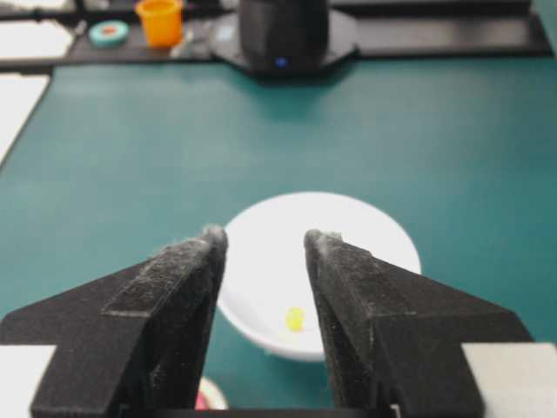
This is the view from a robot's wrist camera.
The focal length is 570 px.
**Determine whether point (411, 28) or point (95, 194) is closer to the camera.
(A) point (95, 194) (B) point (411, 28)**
A

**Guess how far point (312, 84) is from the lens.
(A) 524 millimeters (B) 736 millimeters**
B

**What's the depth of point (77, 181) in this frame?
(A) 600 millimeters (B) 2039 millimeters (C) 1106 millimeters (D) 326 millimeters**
A

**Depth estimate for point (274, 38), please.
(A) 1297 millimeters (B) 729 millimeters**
B

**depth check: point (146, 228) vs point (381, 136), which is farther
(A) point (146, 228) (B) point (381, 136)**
B

